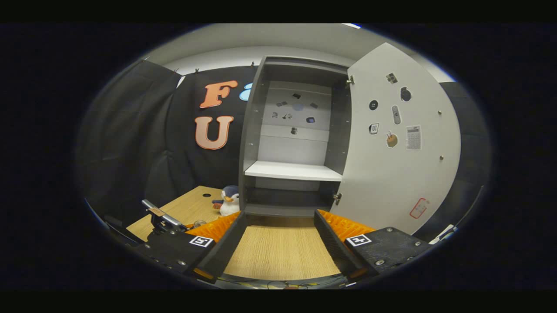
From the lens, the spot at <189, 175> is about 973 mm away.
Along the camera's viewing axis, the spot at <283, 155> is 798 mm out.
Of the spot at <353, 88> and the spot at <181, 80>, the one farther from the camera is the spot at <181, 80>.
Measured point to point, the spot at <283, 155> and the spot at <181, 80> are 1208 mm apart.
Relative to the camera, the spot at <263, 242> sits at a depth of 461 mm.
